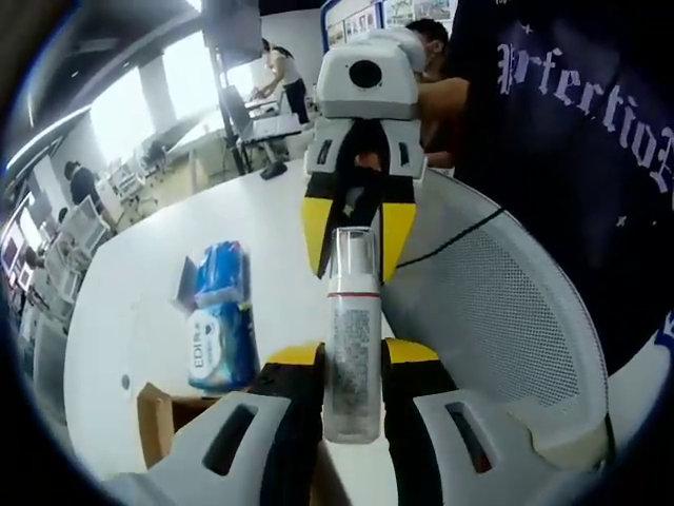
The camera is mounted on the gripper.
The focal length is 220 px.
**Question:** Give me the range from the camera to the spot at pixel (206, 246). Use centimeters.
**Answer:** 49.9

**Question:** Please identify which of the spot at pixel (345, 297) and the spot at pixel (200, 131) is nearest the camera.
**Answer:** spot at pixel (345, 297)

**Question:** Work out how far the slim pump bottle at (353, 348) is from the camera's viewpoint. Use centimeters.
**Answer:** 9.7

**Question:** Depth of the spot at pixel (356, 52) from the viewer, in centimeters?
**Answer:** 10.9

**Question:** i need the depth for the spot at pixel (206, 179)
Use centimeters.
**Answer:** 222.7

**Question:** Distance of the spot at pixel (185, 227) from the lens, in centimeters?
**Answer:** 56.9

